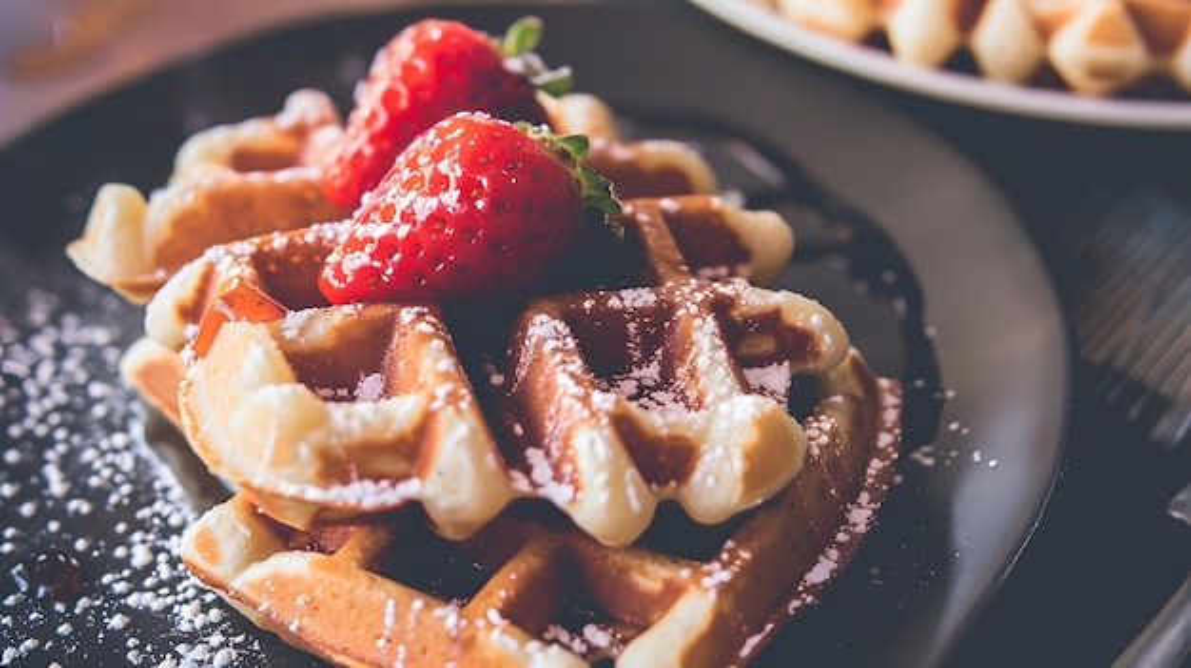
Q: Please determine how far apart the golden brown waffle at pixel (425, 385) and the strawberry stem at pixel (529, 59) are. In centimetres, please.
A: Around 7.6 centimetres.
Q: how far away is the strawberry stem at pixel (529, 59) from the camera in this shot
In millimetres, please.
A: Around 349 millimetres.
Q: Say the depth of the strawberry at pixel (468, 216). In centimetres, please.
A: Around 30.1 centimetres.
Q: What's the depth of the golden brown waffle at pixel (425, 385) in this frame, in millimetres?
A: Around 295 millimetres.
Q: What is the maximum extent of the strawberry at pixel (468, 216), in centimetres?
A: Around 4.1 centimetres.
